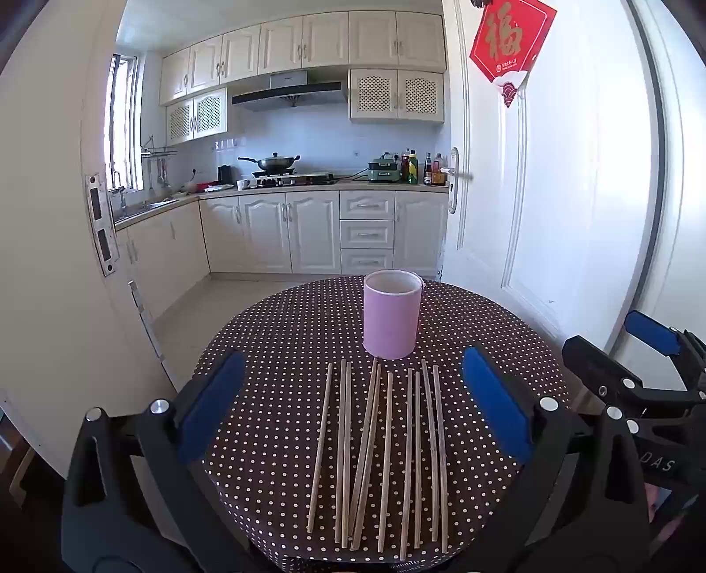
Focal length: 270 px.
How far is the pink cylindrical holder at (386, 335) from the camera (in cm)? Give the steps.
Physical size: about 12.8 cm
Opposite edges: (392, 359), (393, 270)
Size in the image = sqrt((393 - 392)^2 + (359 - 270)^2) = 89 px
Distance from the camera = focal length * physical size / size in the image = 270 * 12.8 / 89 = 38.8 cm
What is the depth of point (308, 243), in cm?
201.7
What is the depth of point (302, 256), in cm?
206.4
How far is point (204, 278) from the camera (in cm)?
207.2
